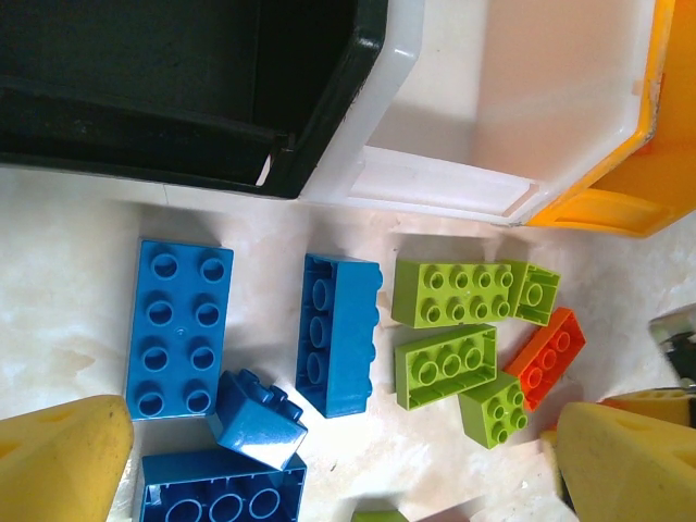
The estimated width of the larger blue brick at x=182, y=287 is 3.1 centimetres.
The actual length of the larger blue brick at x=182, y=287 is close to 6.2 centimetres.
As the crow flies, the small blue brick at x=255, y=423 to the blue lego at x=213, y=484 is 3.5 centimetres.
